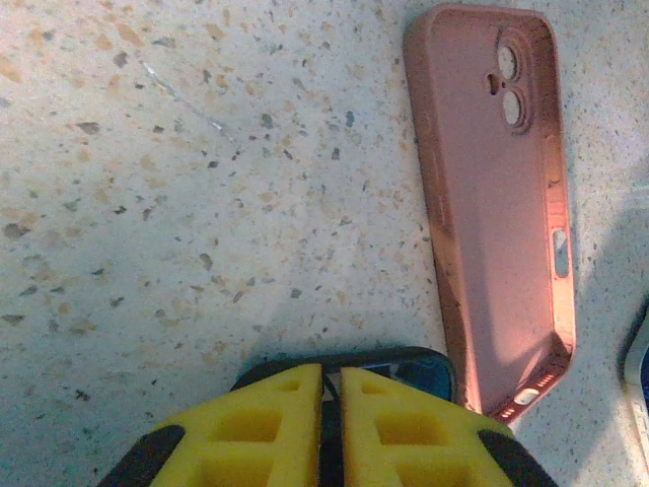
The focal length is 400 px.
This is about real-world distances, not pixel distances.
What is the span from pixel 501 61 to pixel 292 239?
11.5 cm

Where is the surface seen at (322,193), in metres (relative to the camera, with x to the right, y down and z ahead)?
(0.000, -0.014, 0.109)

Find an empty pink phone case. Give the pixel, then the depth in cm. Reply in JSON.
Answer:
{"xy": [502, 203], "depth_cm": 15.3}

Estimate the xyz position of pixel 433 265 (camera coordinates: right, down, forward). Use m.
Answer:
(0.037, 0.008, 0.136)

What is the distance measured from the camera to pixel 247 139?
9.6 cm

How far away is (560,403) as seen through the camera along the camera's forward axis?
7.46 inches

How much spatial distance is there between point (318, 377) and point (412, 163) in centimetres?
7.6

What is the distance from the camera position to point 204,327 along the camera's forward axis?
0.09 meters

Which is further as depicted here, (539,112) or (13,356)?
(539,112)

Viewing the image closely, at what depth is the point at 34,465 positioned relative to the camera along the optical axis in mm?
73

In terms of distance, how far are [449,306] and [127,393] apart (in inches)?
3.91

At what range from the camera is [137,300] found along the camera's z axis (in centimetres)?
8.3

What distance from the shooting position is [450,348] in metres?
0.14

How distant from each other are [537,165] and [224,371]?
0.15 metres

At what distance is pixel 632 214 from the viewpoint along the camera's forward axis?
237 millimetres

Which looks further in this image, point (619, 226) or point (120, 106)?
point (619, 226)

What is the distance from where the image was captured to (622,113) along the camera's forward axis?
0.23 metres

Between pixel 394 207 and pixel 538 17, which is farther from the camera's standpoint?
pixel 538 17
